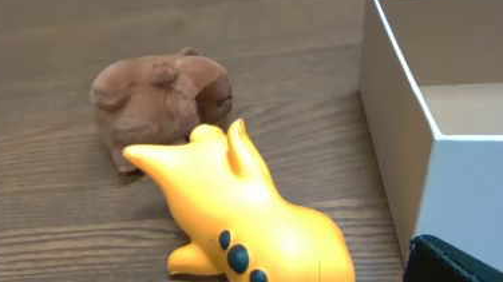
- If the image is cropped to the columns between its left edge and the brown plush toy at x=161, y=94's center, is the large orange toy at x=268, y=242's center inside the crop?
- No
- For a time-of-flight sensor at the lens, would the brown plush toy at x=161, y=94 or the large orange toy at x=268, y=242 return its echo later? Answer the large orange toy at x=268, y=242 or the brown plush toy at x=161, y=94.
- The brown plush toy
- Suppose someone insists the brown plush toy at x=161, y=94 is not closer to the camera than the large orange toy at x=268, y=242. Are they wrong or right?
- Right
- In a mirror-image copy of this photo, is the brown plush toy at x=161, y=94 to the left or right of the large orange toy at x=268, y=242?
- Right
